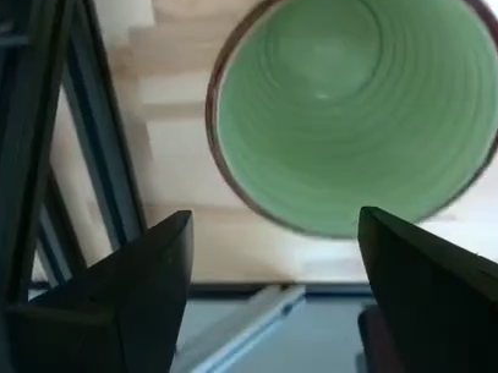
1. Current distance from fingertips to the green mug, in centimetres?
The distance from the fingertips to the green mug is 13.6 cm.
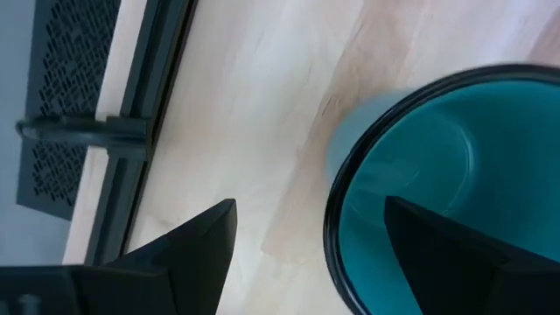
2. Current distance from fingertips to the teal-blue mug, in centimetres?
The distance from the fingertips to the teal-blue mug is 11.9 cm.
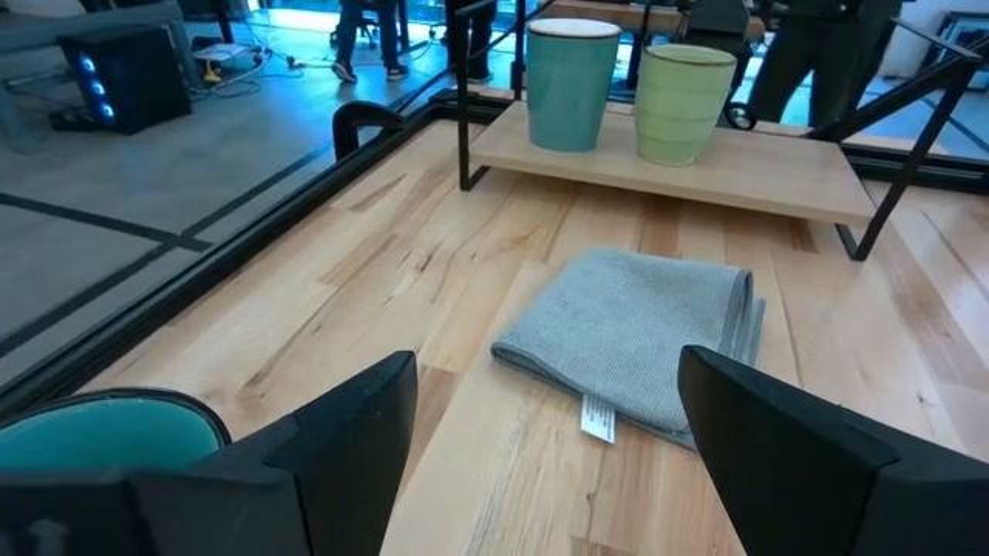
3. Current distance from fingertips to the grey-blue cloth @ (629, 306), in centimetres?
The distance from the fingertips to the grey-blue cloth is 28.0 cm.
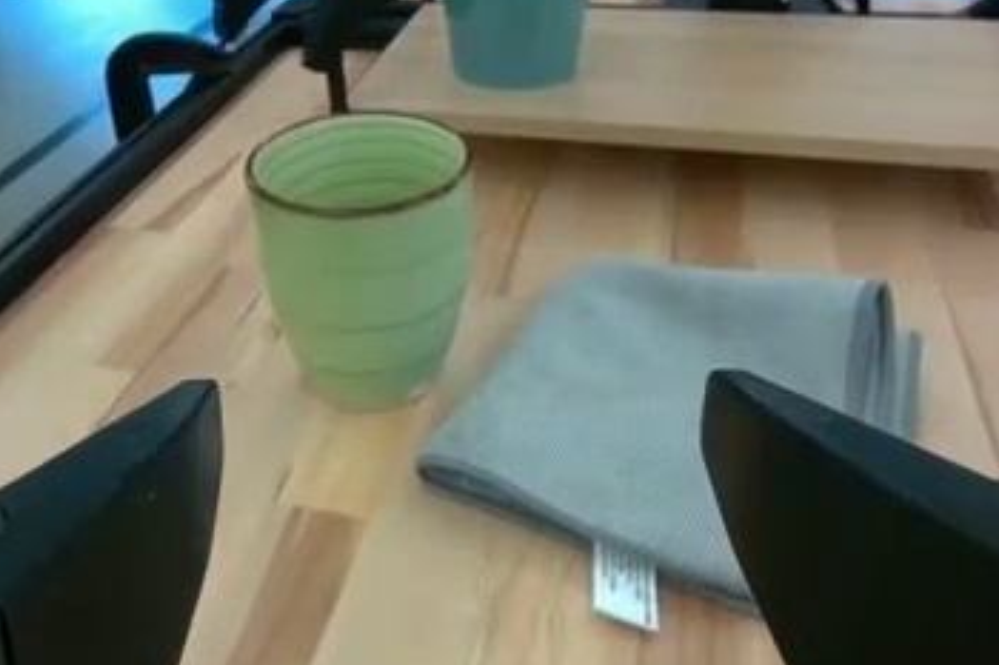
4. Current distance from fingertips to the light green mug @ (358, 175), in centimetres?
The distance from the fingertips to the light green mug is 28.7 cm.
